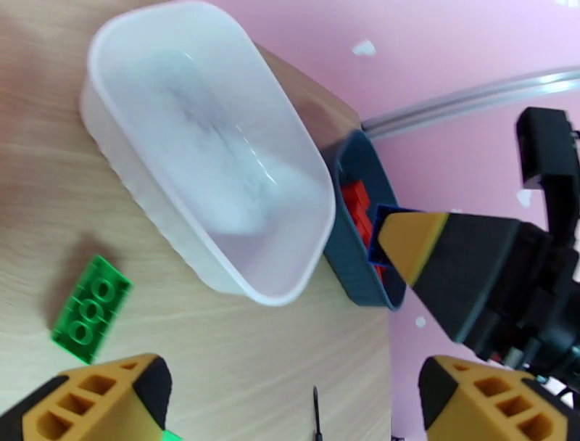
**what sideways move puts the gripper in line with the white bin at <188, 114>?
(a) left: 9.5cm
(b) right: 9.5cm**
a

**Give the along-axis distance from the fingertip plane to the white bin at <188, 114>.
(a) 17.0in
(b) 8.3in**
b

